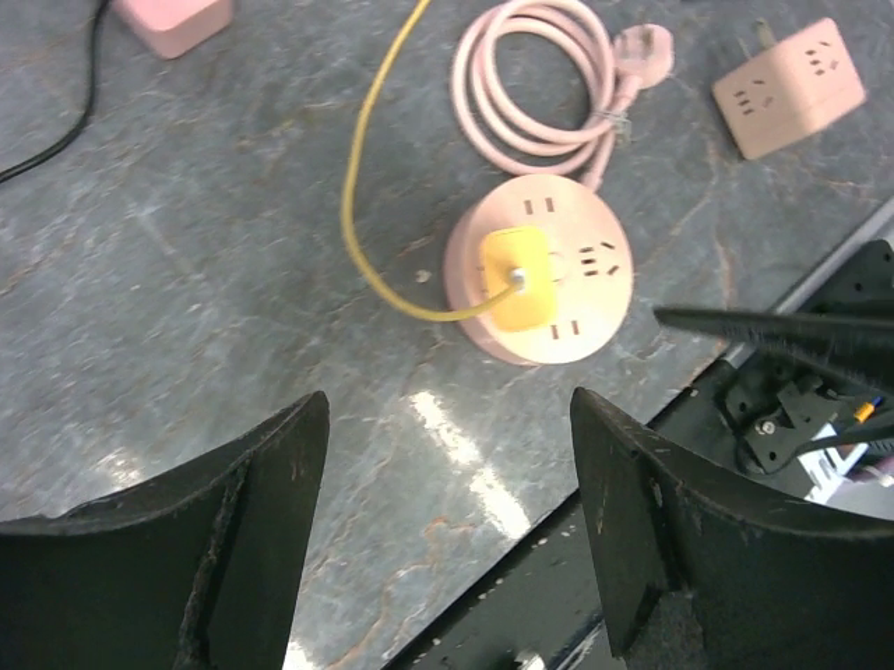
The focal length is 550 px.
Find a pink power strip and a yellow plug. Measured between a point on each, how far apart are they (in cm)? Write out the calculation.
Pink power strip: at (172, 27), depth ≈ 23.3 cm
Yellow plug: at (513, 251), depth ≈ 22.2 cm
Offset across the image ≈ 17.6 cm
Depth offset = 23.3 - 22.2 = 1.1 cm
Total distance = √(offset across the image² + depth offset²) = √(17.6² + 1.1²) = 17.6 cm
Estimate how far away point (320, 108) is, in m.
0.278
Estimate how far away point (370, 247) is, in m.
0.283
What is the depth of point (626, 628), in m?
0.102
